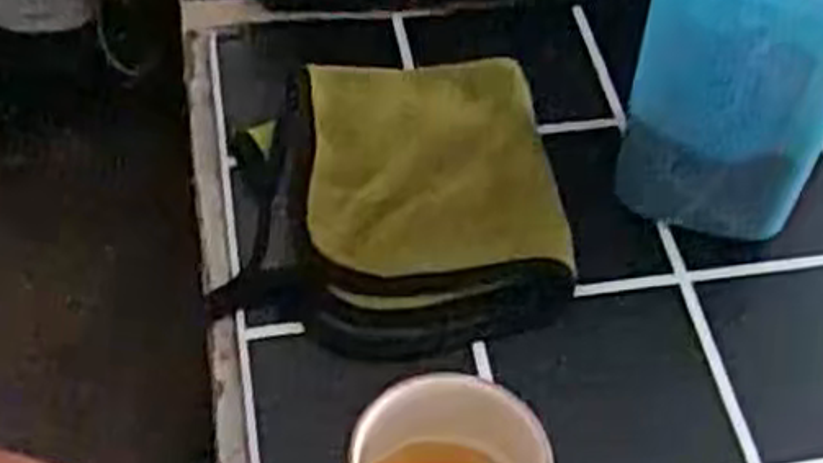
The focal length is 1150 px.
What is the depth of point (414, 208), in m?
0.52
